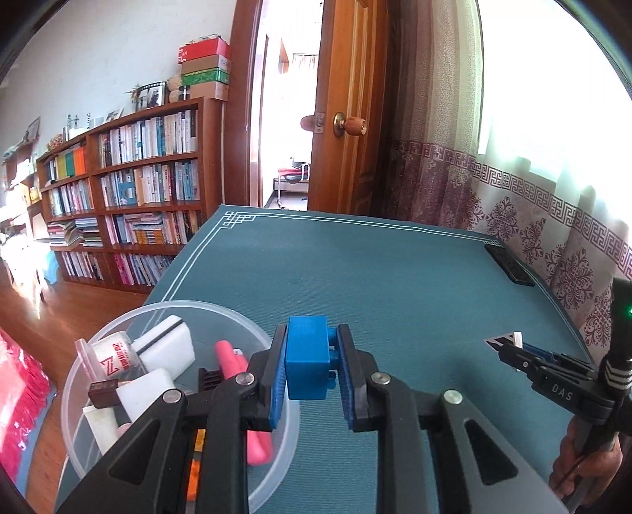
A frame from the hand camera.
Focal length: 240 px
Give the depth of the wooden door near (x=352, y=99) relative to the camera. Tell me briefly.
The distance from the camera to the wooden door near (x=352, y=99) is 567 millimeters.
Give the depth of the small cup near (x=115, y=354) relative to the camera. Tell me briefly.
The distance from the camera to the small cup near (x=115, y=354) is 159 millimeters.
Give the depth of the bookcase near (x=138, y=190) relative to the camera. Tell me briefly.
The distance from the camera to the bookcase near (x=138, y=190) is 1009 millimeters.
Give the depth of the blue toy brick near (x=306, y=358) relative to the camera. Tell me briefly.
The distance from the camera to the blue toy brick near (x=306, y=358) is 93 millimeters.
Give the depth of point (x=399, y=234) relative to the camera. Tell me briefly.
The distance from the camera to point (x=399, y=234) is 494 millimeters.
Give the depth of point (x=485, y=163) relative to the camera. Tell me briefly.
The distance from the camera to point (x=485, y=163) is 473 millimeters.
